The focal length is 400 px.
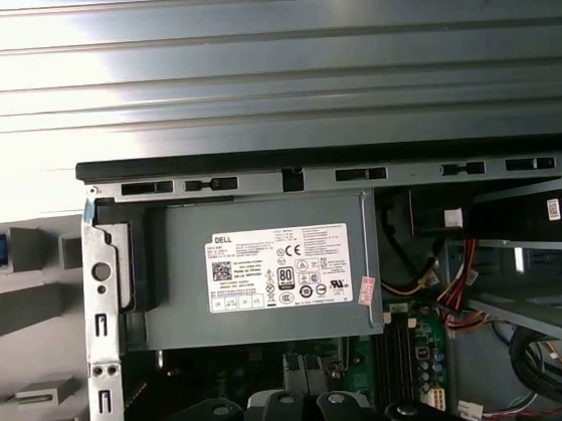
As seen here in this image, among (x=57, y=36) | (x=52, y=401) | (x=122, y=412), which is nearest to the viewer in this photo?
(x=122, y=412)

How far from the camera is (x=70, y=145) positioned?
14.76 inches

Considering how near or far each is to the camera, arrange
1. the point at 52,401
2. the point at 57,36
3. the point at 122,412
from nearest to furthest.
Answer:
1. the point at 122,412
2. the point at 52,401
3. the point at 57,36

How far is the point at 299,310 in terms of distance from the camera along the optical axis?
21.4 cm

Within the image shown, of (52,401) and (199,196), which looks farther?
(52,401)

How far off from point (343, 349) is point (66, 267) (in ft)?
0.80

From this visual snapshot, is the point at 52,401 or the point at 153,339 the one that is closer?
the point at 153,339

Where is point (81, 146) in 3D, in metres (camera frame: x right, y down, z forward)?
(-0.189, -0.061, 0.375)

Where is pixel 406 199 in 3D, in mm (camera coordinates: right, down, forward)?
(70, -6, 222)

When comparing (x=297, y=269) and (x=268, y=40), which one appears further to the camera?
(x=268, y=40)

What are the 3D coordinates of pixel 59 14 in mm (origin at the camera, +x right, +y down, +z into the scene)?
(-214, -190, 382)

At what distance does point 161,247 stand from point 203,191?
0.04 meters

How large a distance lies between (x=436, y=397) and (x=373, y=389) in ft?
0.18

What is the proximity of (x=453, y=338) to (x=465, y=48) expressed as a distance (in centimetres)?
27.8

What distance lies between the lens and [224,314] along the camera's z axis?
0.21 m

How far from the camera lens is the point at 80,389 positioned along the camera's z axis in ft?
1.16

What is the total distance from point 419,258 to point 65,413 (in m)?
0.35

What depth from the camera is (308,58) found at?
38.6 cm

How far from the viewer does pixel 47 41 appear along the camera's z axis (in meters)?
0.38

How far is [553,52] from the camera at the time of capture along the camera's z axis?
394 mm

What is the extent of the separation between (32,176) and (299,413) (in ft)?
1.22

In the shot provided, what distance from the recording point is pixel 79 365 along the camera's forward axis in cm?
35.5

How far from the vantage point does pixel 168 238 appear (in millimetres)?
214
